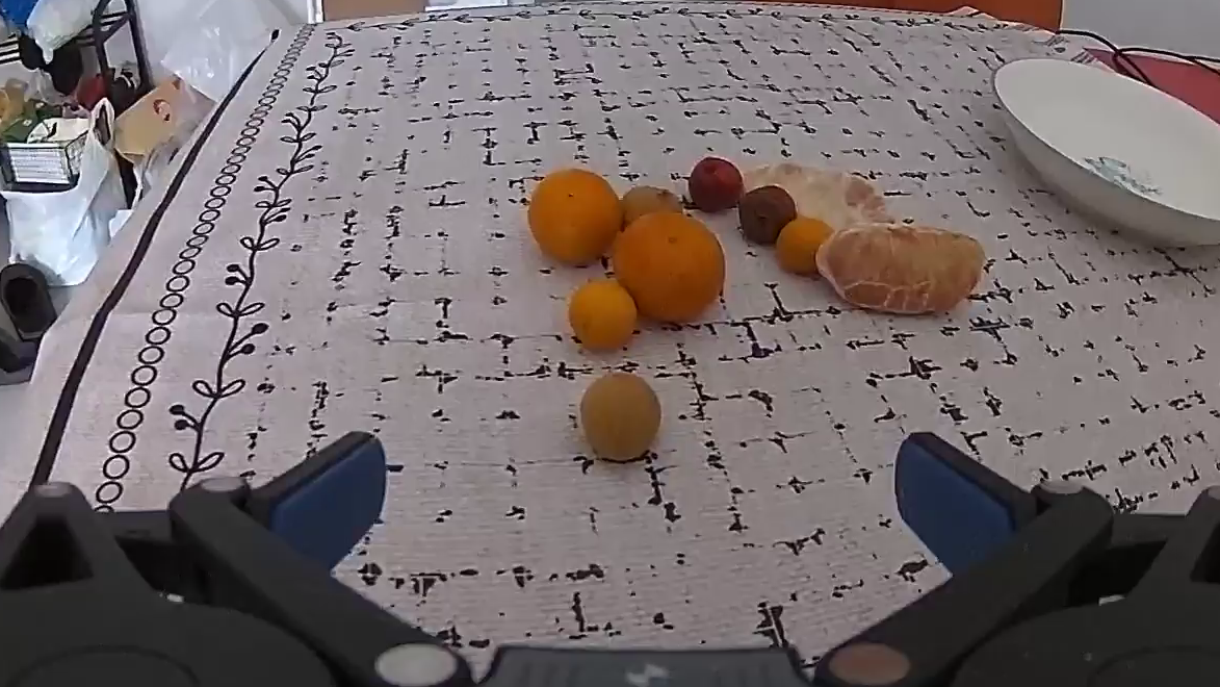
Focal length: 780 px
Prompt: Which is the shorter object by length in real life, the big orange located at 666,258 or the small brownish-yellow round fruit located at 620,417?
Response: The small brownish-yellow round fruit

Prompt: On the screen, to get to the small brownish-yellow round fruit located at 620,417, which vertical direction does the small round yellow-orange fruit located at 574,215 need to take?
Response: Down

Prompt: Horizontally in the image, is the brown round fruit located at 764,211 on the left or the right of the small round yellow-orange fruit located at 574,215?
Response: Right

